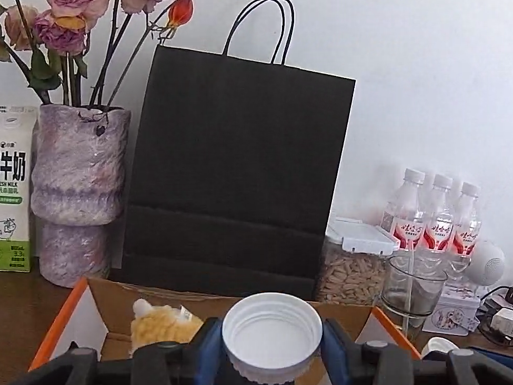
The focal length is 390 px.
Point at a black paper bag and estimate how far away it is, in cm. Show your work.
Location: (235, 184)
Edges: (138, 126), (338, 165)
Size in pixels = √((338 - 138)² + (165 - 126)²) = 204 px
Physical size ≈ 25.0 cm
Depth = focal length × physical size / size in pixels = 390 × 25.0 / 204 = 47.8 cm
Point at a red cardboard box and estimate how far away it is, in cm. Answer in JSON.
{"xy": [59, 326], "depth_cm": 28.6}
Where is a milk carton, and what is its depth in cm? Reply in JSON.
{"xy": [7, 189], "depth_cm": 44.5}
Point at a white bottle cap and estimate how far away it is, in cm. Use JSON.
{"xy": [272, 339], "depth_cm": 14.1}
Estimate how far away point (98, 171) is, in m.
0.446
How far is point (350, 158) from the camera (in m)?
0.607
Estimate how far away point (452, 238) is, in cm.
62.2
